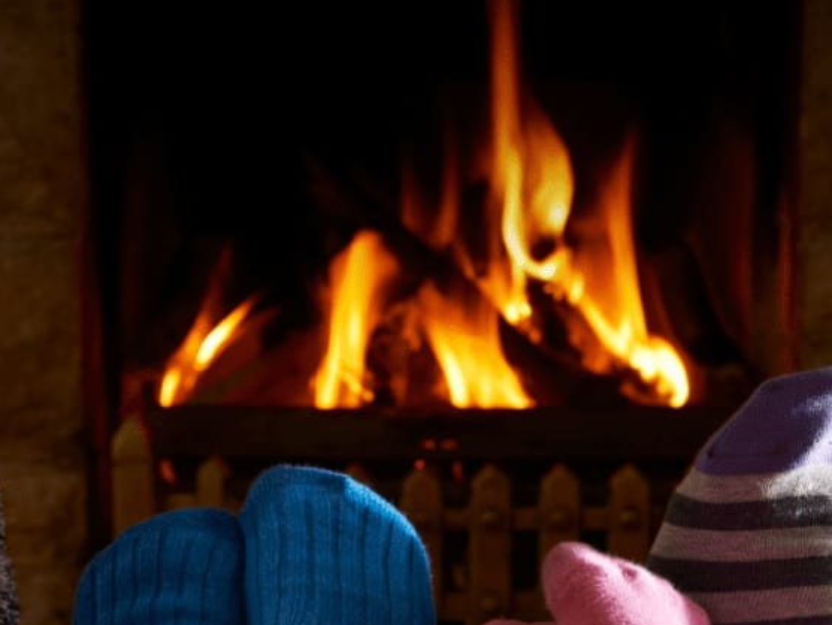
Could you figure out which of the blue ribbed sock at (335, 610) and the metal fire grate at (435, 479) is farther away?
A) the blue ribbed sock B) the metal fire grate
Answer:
B)
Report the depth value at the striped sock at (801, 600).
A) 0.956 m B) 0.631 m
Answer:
A)
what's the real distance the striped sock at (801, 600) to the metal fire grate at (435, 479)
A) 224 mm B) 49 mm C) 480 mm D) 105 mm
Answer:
C)
